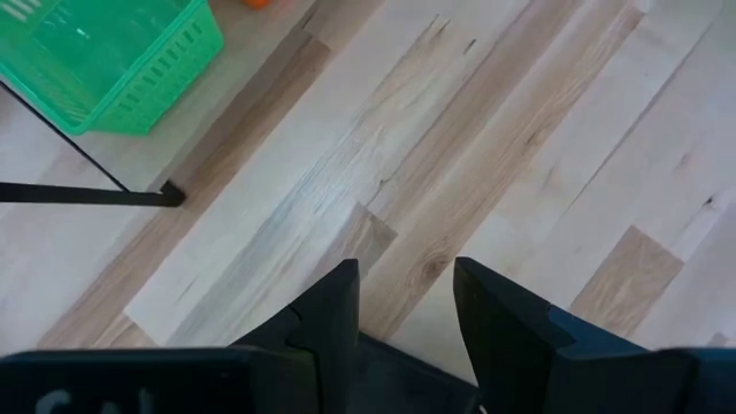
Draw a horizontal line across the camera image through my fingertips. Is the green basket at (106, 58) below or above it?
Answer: above
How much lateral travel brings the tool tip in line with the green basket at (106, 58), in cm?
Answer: 21cm left
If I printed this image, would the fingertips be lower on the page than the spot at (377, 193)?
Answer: yes
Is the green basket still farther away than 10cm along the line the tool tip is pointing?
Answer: yes
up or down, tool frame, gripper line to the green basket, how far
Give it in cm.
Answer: 7cm up
